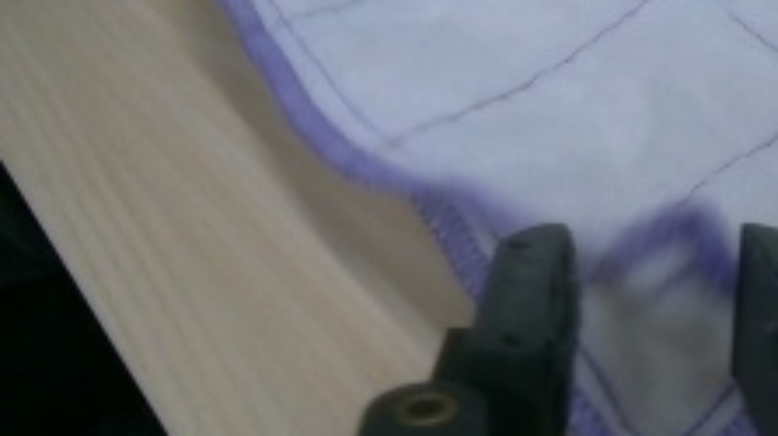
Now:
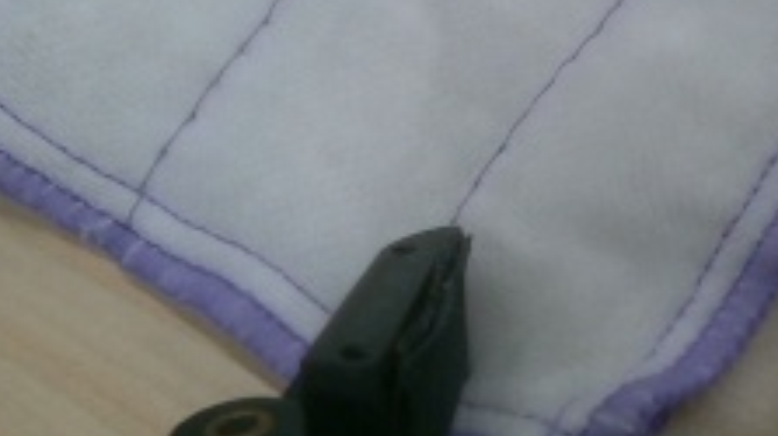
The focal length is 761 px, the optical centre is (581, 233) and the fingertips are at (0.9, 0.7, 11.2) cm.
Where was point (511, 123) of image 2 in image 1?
[693, 185]
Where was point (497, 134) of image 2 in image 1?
[682, 189]
